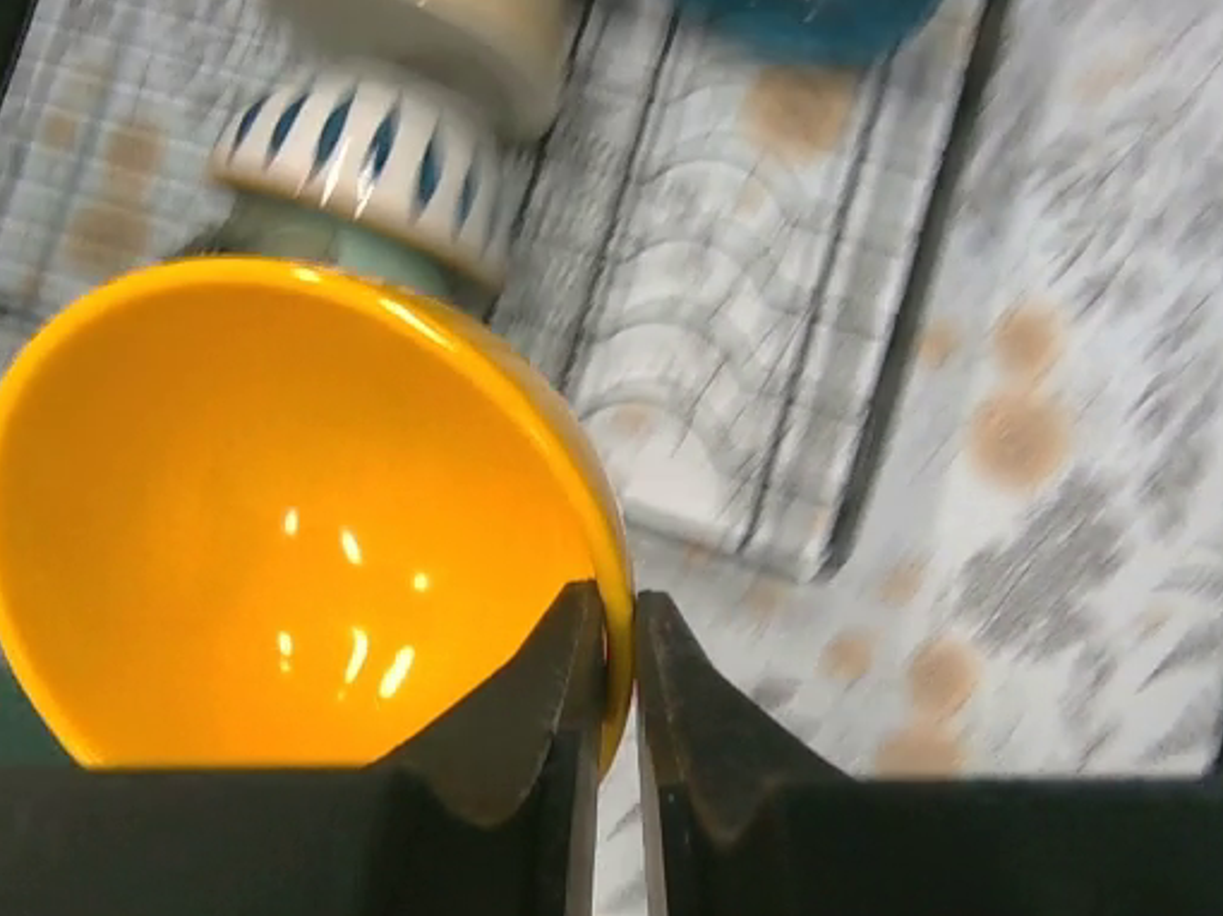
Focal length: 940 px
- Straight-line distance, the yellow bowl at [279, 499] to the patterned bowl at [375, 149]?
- 17.1 cm.
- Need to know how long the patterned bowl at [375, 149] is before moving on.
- 8.9 cm.
